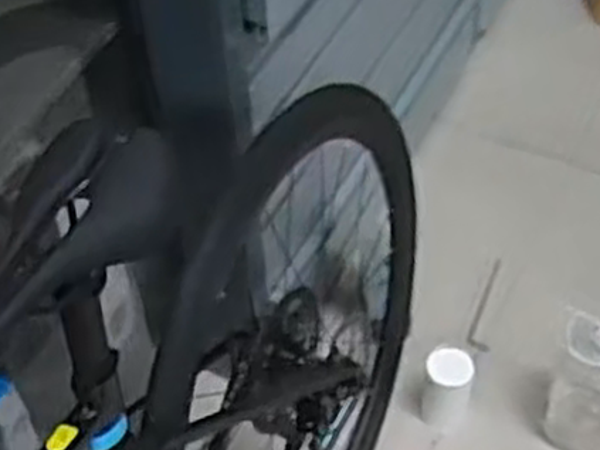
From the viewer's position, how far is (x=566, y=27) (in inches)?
80.61

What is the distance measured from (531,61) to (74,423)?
4.517ft

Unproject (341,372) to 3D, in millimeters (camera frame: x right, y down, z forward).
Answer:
(47, 168, 1247)

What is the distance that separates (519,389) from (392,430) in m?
0.223

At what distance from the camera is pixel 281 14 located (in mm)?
1166

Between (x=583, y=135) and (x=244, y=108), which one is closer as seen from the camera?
(x=244, y=108)

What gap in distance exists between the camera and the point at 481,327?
5.536ft

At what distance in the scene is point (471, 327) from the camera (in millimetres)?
1691

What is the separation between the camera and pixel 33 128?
1.230m

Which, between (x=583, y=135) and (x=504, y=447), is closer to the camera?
(x=504, y=447)

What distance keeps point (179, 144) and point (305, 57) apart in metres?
0.198

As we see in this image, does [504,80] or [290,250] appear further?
[504,80]

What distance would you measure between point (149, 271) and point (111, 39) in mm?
437

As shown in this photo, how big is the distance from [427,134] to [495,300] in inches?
12.71

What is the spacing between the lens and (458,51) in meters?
1.889

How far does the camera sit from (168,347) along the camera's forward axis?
3.385 feet

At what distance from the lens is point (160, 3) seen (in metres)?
1.112

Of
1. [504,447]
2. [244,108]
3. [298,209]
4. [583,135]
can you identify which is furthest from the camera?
[583,135]

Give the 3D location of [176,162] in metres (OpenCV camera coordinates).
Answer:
(-0.140, -0.071, 1.232)

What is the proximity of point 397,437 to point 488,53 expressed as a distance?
80.7cm

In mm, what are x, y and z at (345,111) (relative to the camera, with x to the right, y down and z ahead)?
(53, -134, 1297)

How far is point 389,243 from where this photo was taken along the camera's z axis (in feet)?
4.862

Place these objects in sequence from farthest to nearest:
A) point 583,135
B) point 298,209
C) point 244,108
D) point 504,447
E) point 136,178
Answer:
1. point 583,135
2. point 504,447
3. point 298,209
4. point 244,108
5. point 136,178
